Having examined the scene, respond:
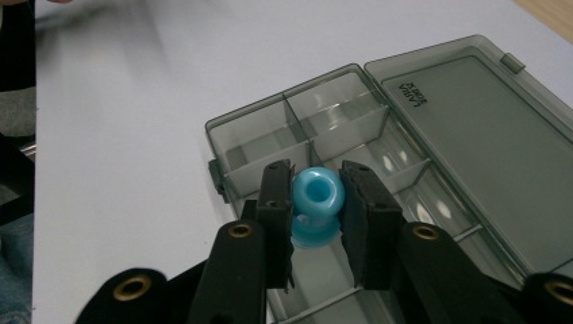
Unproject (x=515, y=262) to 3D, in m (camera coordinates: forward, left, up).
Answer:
(0.167, -0.131, -0.058)

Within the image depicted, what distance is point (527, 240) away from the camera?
0.194 meters

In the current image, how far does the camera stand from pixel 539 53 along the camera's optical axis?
271 millimetres

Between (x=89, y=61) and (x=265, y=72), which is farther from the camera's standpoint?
(x=89, y=61)

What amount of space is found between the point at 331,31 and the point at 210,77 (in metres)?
0.139

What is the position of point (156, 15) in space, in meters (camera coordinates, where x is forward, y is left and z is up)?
(0.363, 0.162, 0.182)

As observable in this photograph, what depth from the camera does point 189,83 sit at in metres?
0.302

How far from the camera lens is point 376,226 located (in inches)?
2.75

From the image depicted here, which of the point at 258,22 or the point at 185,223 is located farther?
the point at 258,22

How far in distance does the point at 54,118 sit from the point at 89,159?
0.249ft

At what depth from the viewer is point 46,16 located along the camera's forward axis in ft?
1.257

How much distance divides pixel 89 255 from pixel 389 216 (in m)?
0.244

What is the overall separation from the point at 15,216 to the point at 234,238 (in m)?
0.564

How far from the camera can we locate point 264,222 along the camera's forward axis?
7.2 cm

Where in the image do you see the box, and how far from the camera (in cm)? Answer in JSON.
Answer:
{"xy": [325, 135], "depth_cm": 20.9}

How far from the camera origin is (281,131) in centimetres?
25.9

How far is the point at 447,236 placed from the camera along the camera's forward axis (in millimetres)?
66

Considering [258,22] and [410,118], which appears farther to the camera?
[258,22]
